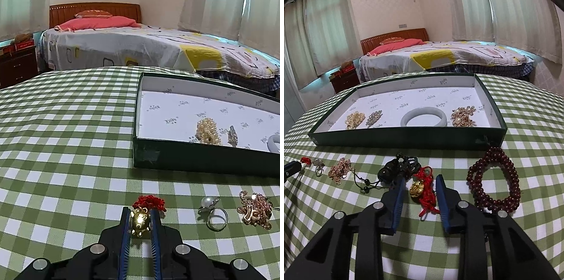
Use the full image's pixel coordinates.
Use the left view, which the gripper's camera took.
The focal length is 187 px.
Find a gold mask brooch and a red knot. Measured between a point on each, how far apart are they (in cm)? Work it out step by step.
Gold mask brooch: at (256, 212), depth ≈ 14.6 cm
Red knot: at (149, 202), depth ≈ 14.5 cm
Gap in the image plane ≈ 10.1 cm
Depth gap = 14.6 - 14.5 = 0.1 cm
Total distance = √(gap in the image plane² + depth gap²) = √(10.1² + 0.1²) = 10.1 cm
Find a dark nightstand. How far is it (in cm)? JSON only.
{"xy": [17, 63], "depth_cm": 139.4}
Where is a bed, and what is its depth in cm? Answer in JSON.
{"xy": [156, 45], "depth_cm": 53.4}
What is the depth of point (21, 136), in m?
0.212
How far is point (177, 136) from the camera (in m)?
0.225
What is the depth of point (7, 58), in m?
1.279
